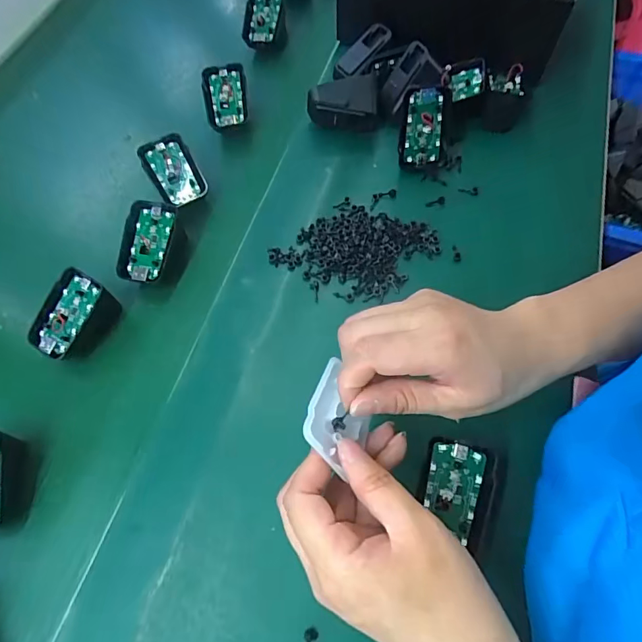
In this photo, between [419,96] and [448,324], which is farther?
[419,96]

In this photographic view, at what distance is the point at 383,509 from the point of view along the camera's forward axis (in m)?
0.21

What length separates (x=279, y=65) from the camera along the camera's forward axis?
0.55 meters

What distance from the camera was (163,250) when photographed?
0.39m

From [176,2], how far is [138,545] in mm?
1222

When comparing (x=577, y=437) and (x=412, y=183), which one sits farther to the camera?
(x=412, y=183)

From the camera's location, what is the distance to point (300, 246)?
39.6 centimetres

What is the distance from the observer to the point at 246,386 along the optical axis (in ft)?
1.14

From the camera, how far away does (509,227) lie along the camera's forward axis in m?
0.41

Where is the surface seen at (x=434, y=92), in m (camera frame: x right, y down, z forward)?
(0.097, -0.196, 0.390)

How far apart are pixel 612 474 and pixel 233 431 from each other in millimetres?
234

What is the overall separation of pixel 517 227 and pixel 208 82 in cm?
33.3

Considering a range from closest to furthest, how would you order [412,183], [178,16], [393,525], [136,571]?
[393,525] → [136,571] → [412,183] → [178,16]

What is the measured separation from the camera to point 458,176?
431 mm

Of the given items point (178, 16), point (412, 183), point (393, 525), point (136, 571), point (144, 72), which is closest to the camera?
point (393, 525)

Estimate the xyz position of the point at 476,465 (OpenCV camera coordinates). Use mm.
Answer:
(97, 89, 282)

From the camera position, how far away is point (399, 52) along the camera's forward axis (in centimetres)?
45.0

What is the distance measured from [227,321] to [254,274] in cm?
5.0

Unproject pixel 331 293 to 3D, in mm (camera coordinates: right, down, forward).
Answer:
(8, -23, 377)

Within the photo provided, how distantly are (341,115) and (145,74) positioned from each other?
110.6cm

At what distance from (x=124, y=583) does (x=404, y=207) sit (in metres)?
0.36

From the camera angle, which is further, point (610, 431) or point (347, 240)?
point (347, 240)

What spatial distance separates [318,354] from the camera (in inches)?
14.04
